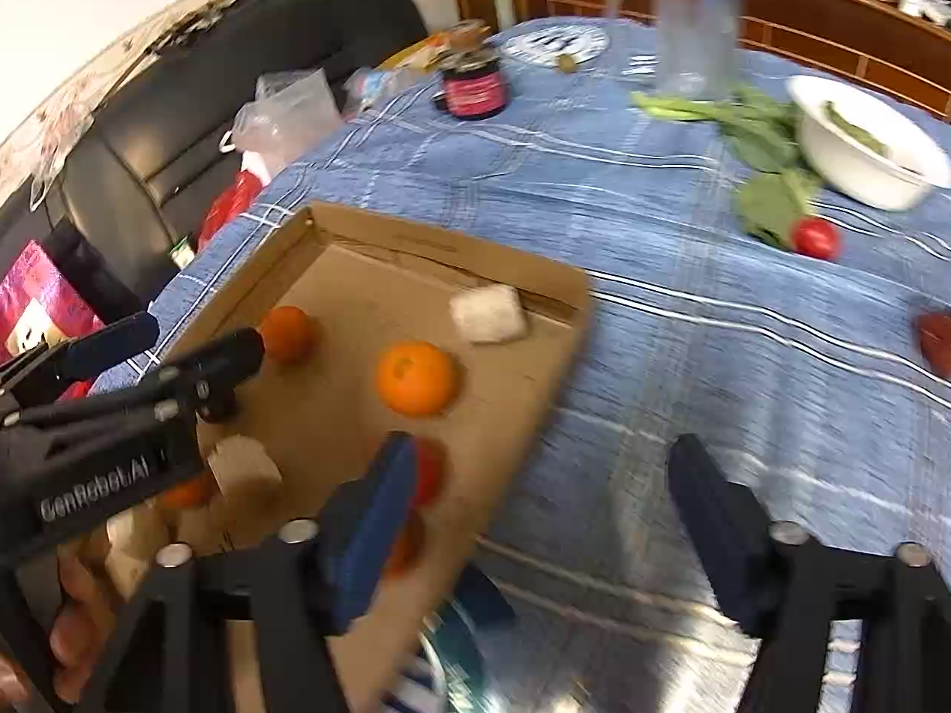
**Tell me how far into the scene the orange at 416,374 sits, measured from the camera. (Unit: cm) Format: JSON**
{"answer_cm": 19.4}

**Tell me how far into the scene the white bowl at 899,181 sits, measured from the camera. (Unit: cm) Format: JSON**
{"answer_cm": 23.9}

**Tell me how far into the scene the red fruit at 816,238 sits, measured from the camera. (Unit: cm) Format: JSON**
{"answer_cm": 23.7}

**In the real world, how wide is the orange at 416,374, in cm? Format: JSON**
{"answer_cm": 3.8}

**Say how far the white bowl at 899,181 is from the red fruit at 816,238. (Unit: cm) Format: JSON**
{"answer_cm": 9.8}

